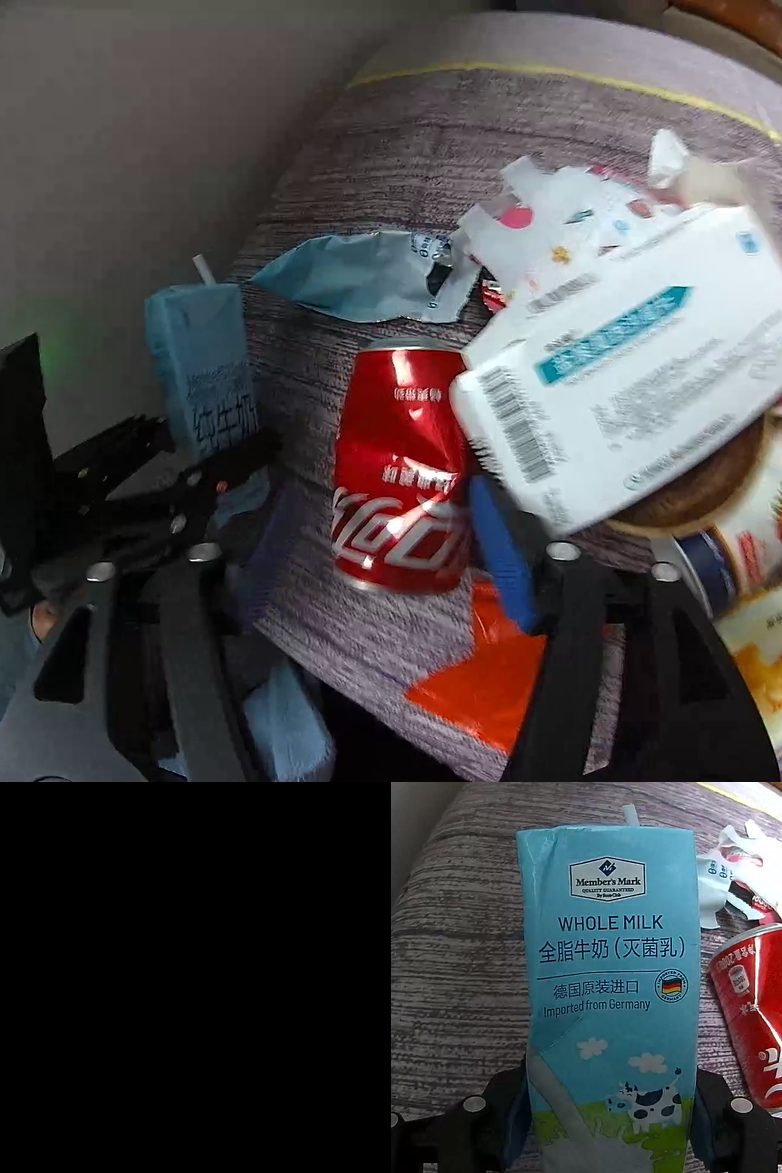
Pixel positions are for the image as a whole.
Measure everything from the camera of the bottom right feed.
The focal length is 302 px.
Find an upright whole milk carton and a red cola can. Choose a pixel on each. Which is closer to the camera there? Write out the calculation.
Upright whole milk carton: at (609, 998), depth ≈ 7.9 cm
Red cola can: at (773, 1018), depth ≈ 13.6 cm
Comparison: 7.9 < 13.6
Closer to the camera: upright whole milk carton
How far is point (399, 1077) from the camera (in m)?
0.105
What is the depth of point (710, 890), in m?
0.179
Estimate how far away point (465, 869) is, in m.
0.157
